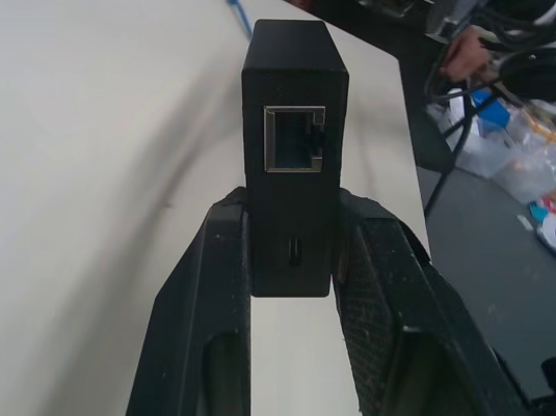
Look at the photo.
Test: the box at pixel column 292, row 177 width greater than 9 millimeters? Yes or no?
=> Yes
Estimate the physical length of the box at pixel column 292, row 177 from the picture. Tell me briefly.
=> Somewhere around 73 millimeters.
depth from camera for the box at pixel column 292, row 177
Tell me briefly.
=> Estimated at 84 millimeters.
